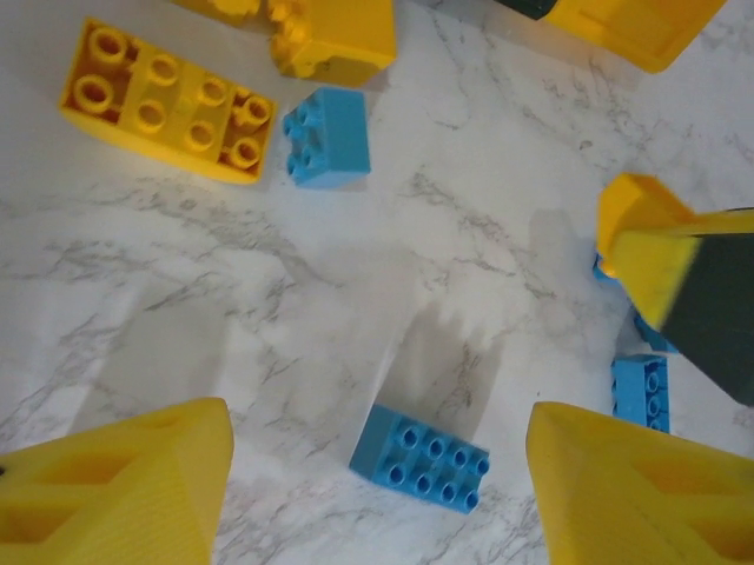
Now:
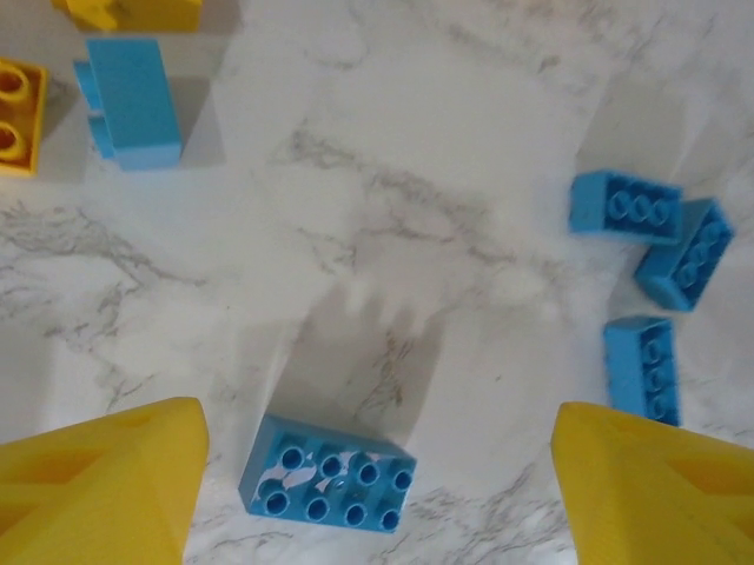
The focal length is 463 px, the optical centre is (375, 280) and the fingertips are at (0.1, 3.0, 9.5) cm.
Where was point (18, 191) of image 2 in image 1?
[223, 193]
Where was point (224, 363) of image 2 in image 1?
[349, 355]
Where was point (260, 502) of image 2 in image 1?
[384, 472]
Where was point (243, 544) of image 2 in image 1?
[346, 517]
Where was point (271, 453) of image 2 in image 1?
[394, 432]
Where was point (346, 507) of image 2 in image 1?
[443, 486]
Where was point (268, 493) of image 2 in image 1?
[390, 466]
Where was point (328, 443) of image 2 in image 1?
[431, 429]
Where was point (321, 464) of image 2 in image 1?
[429, 445]
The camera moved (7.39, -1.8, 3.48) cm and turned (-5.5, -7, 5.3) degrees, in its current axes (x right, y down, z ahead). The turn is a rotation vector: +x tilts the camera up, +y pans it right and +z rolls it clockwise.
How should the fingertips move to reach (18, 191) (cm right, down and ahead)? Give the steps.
Match in image 1: (223, 193)
Lens distortion: small
With the camera's turn undone = (223, 193) rotated by (5.5, 7, -5.3) degrees = (272, 162)
Parallax in x = 272 - 18 = 254 px
Pixels from centre = 272 - 375 = -103 px
Depth = (focal length · move right - pixels from centre · move ahead) / parallax = (463 · 7.39 - (-103) · 3.48) / 254 = (3421.57 - (-358.44)) / 254 = 3780.01 / 254 = 14.9 cm
Right of the camera ≈ -11.7 cm
Down from the camera ≈ -2.9 cm
Offset = (right, down, depth) - fingertips = (-11.7, -2.9, 14.9) - (0.1, 3.0, 9.5) = (-11.8, -5.9, 5.4) cm
Would the fingertips close on that exact spot? no
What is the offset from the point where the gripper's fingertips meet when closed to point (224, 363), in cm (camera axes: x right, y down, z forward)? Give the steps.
Match in image 1: (349, 355)
Lens distortion: small
With the camera's turn undone = (349, 355) rotated by (5.5, 7, -5.3) degrees = (411, 309)
Parallax in x = 411 - 224 = 187 px
Pixels from centre = 411 - 375 = 36 px
Depth = (focal length · move right - pixels from centre · move ahead) / parallax = (463 · 7.39 - 36 · 3.48) / 187 = (3421.57 - 125.28) / 187 = 3296.29 / 187 = 17.6 cm
Right of the camera = (x - centre x) · depth / focal length = (224 - 375) · 17.6 / 463 = -5.7 cm
Down from the camera = (y - centre y) · depth / focal length = (363 - 280) · 17.6 / 463 = 3.2 cm
Offset = (right, down, depth) - fingertips = (-5.7, 3.2, 17.6) - (0.1, 3.0, 9.5) = (-5.8, 0.2, 8.1) cm
Would the fingertips close on that exact spot? no
